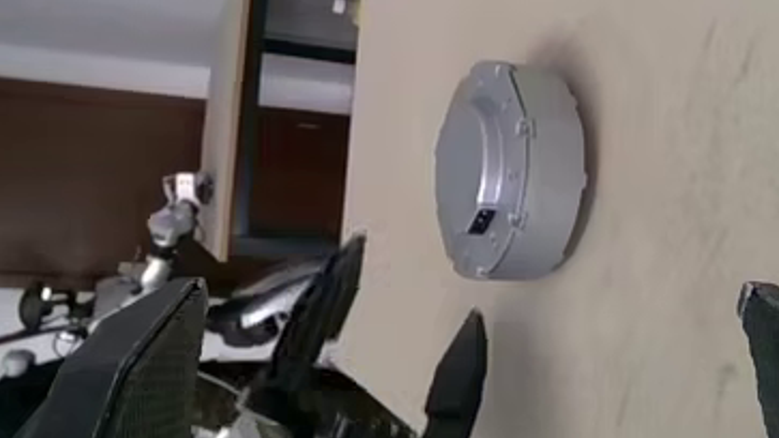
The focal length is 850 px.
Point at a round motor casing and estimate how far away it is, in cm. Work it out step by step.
Pixel: (511, 142)
Edge pixels: (510, 65), (510, 278)
Size in the image = 278 - 65 = 213 px
Physical size ≈ 8.1 cm
Depth = focal length · physical size / size in the image = 850 · 8.1 / 213 = 32.3 cm
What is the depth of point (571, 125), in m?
0.32
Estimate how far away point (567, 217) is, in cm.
31.8
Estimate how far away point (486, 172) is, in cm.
31.8
